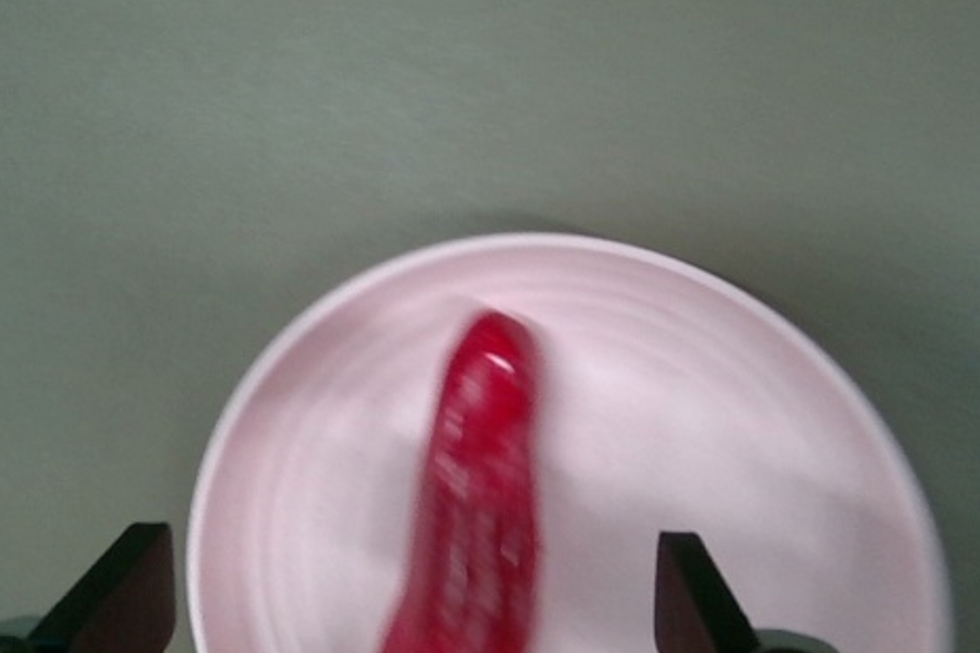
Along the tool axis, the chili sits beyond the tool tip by 4.8 cm.
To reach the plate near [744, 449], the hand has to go right.
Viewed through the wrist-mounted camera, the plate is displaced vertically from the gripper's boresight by 1.0 cm up.
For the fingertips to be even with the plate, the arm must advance 5.2 cm.
